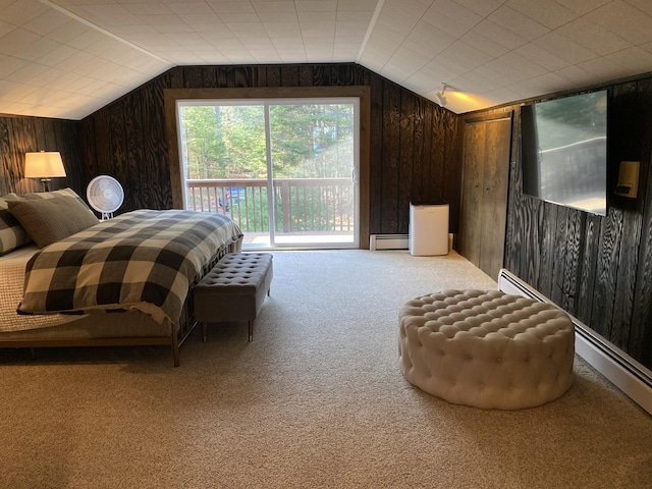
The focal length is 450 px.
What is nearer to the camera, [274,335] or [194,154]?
[274,335]

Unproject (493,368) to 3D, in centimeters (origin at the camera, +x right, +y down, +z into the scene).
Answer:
(85, 63, 231)

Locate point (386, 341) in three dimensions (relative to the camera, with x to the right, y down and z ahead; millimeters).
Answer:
(428, 687, 3213)

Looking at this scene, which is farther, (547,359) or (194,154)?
(194,154)

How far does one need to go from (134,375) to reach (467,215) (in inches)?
158

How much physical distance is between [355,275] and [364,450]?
278cm

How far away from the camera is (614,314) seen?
2627 millimetres

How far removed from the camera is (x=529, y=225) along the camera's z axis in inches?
149

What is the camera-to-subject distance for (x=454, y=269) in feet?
16.3

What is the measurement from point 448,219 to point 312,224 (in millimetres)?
1834

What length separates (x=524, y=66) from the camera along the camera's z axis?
297 centimetres

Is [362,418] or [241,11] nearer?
[362,418]

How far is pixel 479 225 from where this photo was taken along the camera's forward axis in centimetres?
499

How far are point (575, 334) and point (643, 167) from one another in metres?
1.03

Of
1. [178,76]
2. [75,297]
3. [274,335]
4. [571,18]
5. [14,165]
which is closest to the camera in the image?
[571,18]

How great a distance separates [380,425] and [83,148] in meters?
5.23

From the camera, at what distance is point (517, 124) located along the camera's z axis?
13.1ft

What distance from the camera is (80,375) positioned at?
281cm

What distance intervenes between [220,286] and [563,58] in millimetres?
2531

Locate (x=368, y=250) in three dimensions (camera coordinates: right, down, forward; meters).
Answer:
(0.55, 0.07, 5.91)

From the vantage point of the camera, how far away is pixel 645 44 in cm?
199

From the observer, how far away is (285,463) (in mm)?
2016

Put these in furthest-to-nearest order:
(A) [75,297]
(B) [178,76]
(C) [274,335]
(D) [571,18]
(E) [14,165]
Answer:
(B) [178,76]
(E) [14,165]
(C) [274,335]
(A) [75,297]
(D) [571,18]
